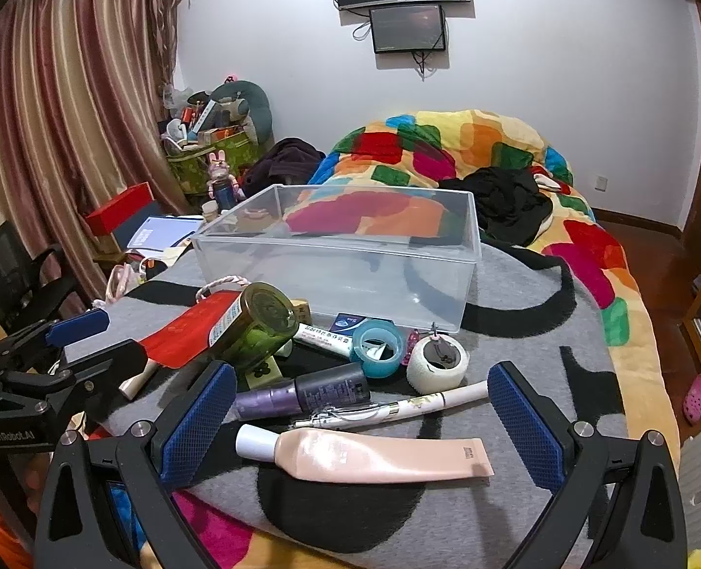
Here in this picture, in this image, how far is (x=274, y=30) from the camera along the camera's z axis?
1.334 m

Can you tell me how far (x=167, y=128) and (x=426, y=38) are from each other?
5.713ft

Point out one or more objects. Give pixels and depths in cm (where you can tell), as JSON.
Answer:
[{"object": "purple bottle", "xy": [303, 394], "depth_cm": 17.1}, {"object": "pink squeeze tube", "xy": [366, 457], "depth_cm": 14.4}, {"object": "clear bin", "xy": [346, 259]}]

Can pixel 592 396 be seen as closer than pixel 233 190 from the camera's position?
Yes

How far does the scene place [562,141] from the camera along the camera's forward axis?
51.38 inches

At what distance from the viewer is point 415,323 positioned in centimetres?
23.9

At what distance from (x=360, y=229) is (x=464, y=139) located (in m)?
0.655

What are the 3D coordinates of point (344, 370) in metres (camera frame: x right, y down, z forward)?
(-0.004, 0.053, 0.179)

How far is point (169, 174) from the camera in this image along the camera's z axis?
1.631 metres

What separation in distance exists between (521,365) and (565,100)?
1.814 m

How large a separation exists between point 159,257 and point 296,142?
70.4cm

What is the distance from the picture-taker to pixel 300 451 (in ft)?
0.480

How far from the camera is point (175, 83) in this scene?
1.593 metres

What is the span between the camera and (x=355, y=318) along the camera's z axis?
0.815 feet

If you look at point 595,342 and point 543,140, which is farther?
point 543,140

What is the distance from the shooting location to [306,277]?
0.247m

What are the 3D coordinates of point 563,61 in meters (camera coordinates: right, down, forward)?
(1.167, -1.235, 0.984)

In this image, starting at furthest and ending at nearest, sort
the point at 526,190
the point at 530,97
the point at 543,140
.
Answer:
the point at 530,97 → the point at 543,140 → the point at 526,190
